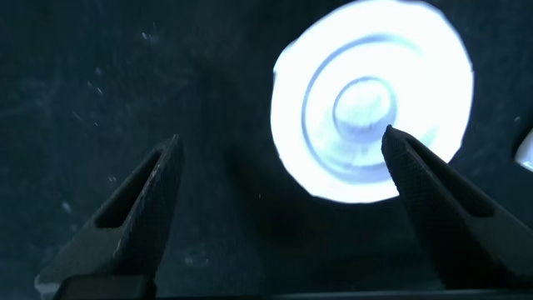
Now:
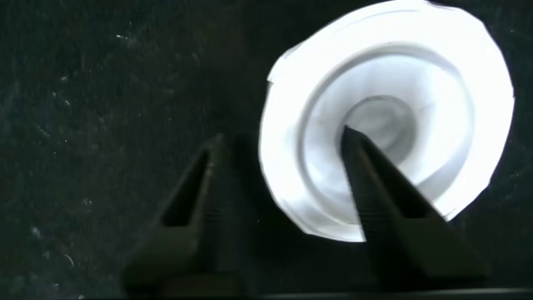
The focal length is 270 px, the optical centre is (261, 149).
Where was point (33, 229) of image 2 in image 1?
[64, 204]
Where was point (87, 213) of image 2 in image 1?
[112, 189]
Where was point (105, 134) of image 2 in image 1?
[130, 118]
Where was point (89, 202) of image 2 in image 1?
[113, 178]
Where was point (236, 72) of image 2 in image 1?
[240, 64]
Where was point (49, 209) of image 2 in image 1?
[79, 186]
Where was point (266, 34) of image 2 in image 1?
[265, 32]
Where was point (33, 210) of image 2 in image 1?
[65, 186]
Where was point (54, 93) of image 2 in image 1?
[89, 84]
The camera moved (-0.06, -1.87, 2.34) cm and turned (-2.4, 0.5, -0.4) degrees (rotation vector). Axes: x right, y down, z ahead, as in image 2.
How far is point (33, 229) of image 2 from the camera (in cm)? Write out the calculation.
In image 1: (64, 204)
Lens distortion: small
With the camera's turn undone = (64, 204) rotated by (2.4, -0.5, 0.4) degrees = (62, 191)
Disparity in y = 191 − 229 = -38 px
Pixels from centre = 191 − 149 = 42 px
Depth = (focal length × move down − pixels from centre × move ahead) / disparity = (270 × (-1.87) − 42 × 2.34) / (-38) = (-504.9 − 98.28) / (-38) = -603.18 / (-38) = 15.9 cm
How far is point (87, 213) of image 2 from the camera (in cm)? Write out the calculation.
In image 1: (112, 189)
Lens distortion: small
With the camera's turn undone = (112, 189) rotated by (2.4, -0.5, 0.4) degrees = (109, 177)
Disparity in y = 177 − 213 = -36 px
Pixels from centre = 177 − 149 = 28 px
Depth = (focal length × move down − pixels from centre × move ahead) / disparity = (270 × (-1.87) − 28 × 2.34) / (-36) = (-504.9 − 65.52) / (-36) = -570.42 / (-36) = 15.8 cm
